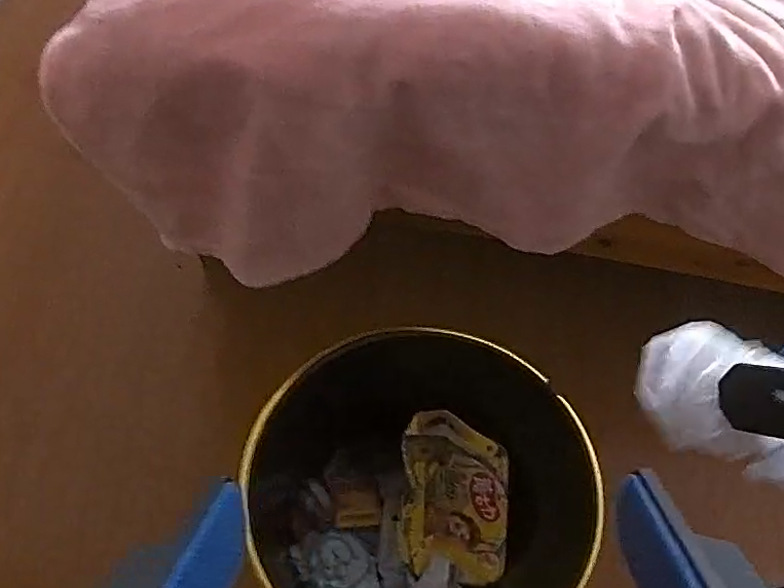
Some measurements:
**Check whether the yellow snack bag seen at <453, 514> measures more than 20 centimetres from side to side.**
No

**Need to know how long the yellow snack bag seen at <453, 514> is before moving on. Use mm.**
~127 millimetres

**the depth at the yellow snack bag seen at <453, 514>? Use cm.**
~52.7 centimetres

